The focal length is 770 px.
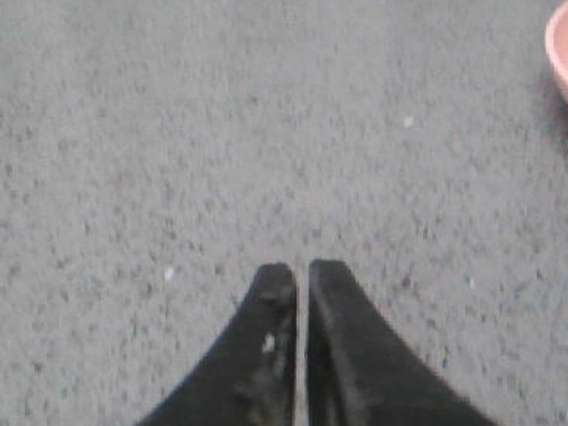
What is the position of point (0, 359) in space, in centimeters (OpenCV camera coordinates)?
(-7.3, 3.8, 20.7)

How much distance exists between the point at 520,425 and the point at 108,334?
0.107 metres

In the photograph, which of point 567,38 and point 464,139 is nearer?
point 464,139

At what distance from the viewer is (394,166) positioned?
0.277 metres

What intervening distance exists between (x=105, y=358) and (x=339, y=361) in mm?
134

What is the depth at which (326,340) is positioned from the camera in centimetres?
9.0

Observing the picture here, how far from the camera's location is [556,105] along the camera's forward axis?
310 mm

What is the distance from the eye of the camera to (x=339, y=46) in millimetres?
370

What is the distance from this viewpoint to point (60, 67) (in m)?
0.358

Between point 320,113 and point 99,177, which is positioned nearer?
point 99,177

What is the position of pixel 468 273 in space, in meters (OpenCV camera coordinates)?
(0.054, 0.018, 0.228)

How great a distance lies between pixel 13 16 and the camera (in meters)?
0.417

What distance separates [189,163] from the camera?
0.930 feet

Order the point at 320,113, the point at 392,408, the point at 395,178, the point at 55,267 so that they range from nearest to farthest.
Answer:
the point at 392,408 < the point at 55,267 < the point at 395,178 < the point at 320,113

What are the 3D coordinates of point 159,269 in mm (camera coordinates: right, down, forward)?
(-37, 17, 235)

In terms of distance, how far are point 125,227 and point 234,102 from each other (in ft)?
0.304

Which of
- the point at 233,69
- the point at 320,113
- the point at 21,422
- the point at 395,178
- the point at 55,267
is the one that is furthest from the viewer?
the point at 233,69

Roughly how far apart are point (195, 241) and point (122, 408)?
0.215ft

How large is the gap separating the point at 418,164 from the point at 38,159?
0.141 meters

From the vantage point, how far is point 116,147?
0.295m

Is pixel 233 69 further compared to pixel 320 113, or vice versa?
pixel 233 69

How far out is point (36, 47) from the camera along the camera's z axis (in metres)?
0.378

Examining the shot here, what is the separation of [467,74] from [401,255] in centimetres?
13.4
